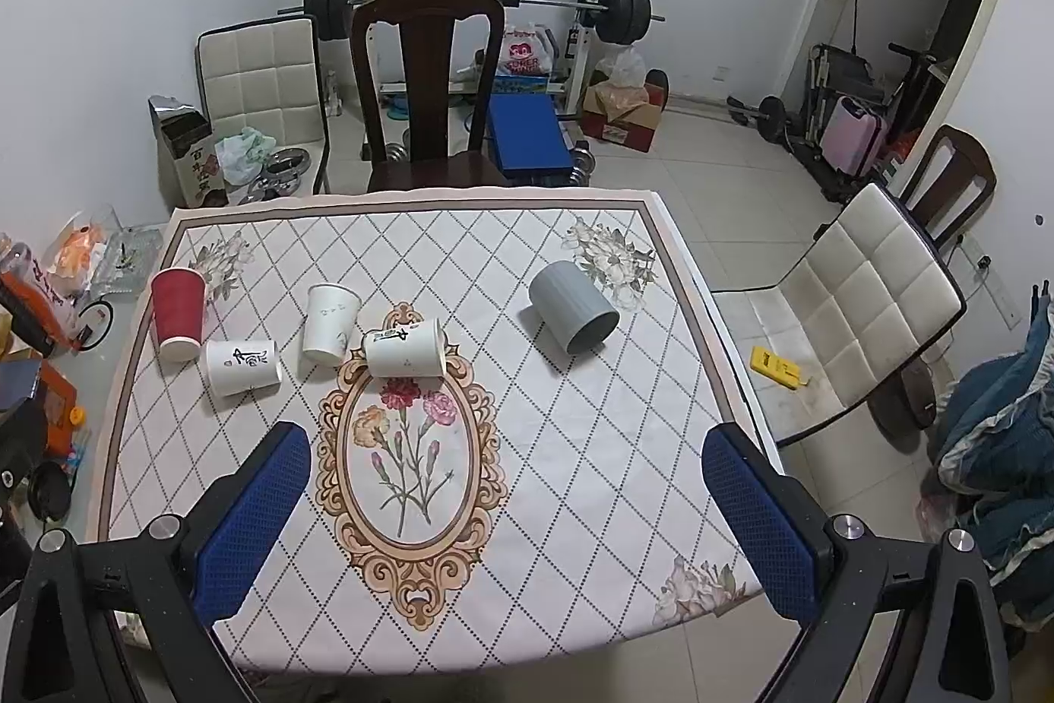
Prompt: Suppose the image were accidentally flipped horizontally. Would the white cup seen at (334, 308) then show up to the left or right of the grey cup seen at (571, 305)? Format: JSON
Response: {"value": "right"}

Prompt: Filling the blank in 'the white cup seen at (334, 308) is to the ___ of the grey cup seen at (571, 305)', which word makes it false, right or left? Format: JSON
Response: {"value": "right"}

